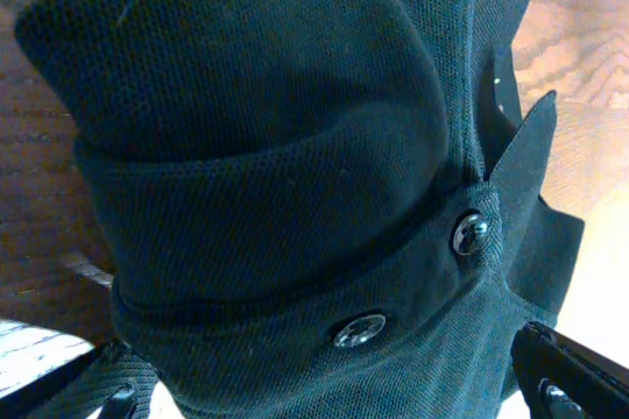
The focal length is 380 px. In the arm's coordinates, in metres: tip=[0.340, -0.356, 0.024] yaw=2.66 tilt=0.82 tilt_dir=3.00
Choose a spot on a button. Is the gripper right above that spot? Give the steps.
Button: at (364, 327)
Where the gripper would land: (334, 343)
Error right in the picture ~ -0.007 m (measured parallel to the ground, though from here the point appears right of the landing spot)
Error up in the picture ~ 0.013 m
Picture right, in the arm's axes = (cos(yaw), sin(yaw)) = (cos(2.66), sin(2.66)) = (-0.886, 0.463)
Picture up, in the arm's axes = (-sin(yaw), cos(yaw)) = (-0.463, -0.886)
Move = error right * picture right + error up * picture up = -0.007 * (-0.886, 0.463) + 0.013 * (-0.463, -0.886) = (0.000, -0.015) m
New position = tip + move = (0.340, -0.356) + (0.000, -0.015) = (0.340, -0.371) m
Distance to move = sqrt(0.000**2 + (-0.015)**2) = 0.015 m
Lined up (within 0.02 m)? 0.015 < 0.02, so yes
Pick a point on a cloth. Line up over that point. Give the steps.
Cloth: at (299, 140)
Where the gripper would land: (334, 343)
Error right in the picture ~ -0.019 m
Error up in the picture ~ 0.051 m
Picture right, in the arm's axes = (cos(yaw), sin(yaw)) = (cos(2.66), sin(2.66)) = (-0.886, 0.463)
Picture up, in the arm's axes = (-sin(yaw), cos(yaw)) = (-0.463, -0.886)
Move = error right * picture right + error up * picture up = -0.019 * (-0.886, 0.463) + 0.051 * (-0.463, -0.886) = (-0.007, -0.054) m
New position = tip + move = (0.340, -0.356) + (-0.007, -0.054) = (0.333, -0.410) m
Distance to move = sqrt((-0.007)**2 + (-0.054)**2) = 0.054 m
Lined up already (within 0.02 m)? 0.054 >= 0.02, so no
